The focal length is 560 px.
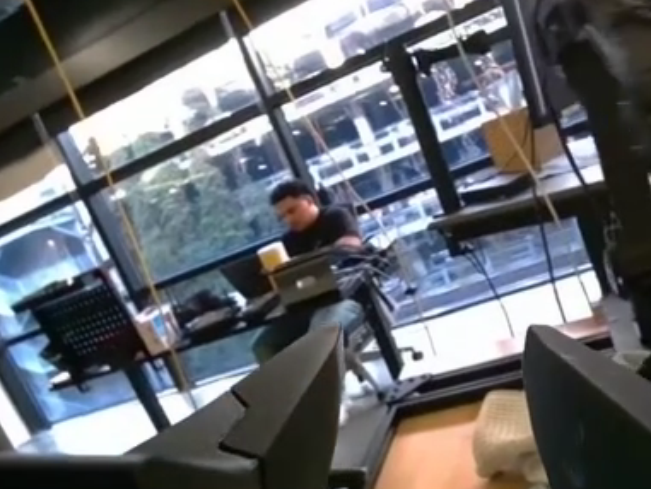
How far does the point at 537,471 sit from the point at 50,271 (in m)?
4.561

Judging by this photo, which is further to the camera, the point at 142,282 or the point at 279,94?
the point at 142,282

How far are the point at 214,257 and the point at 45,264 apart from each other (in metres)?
1.411

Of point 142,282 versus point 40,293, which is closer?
point 40,293

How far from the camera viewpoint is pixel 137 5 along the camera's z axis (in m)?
3.598

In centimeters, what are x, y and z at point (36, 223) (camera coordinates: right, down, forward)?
(-213.6, -15.7, 437.8)

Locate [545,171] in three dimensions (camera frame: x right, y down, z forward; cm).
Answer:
(48.8, -16.1, 117.8)

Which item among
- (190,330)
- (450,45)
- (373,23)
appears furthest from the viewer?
(373,23)

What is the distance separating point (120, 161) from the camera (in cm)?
408.4

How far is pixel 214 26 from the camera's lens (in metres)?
3.604

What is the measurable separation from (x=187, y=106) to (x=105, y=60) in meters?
0.579

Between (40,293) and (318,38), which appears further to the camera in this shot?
(318,38)

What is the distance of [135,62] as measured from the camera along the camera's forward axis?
383.7 centimetres

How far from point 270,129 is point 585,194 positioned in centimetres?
286.3

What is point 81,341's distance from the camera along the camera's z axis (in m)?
2.482

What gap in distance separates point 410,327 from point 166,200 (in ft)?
6.358

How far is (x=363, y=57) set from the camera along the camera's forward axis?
3371mm

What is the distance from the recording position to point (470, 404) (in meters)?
0.720

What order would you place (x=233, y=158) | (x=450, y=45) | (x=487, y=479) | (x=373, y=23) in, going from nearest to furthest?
(x=487, y=479), (x=450, y=45), (x=373, y=23), (x=233, y=158)

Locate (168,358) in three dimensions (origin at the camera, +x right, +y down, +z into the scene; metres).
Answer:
(-0.653, 0.481, 2.409)

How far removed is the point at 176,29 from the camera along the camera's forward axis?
357.0cm

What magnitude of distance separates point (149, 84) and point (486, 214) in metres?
3.246

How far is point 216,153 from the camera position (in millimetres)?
3832
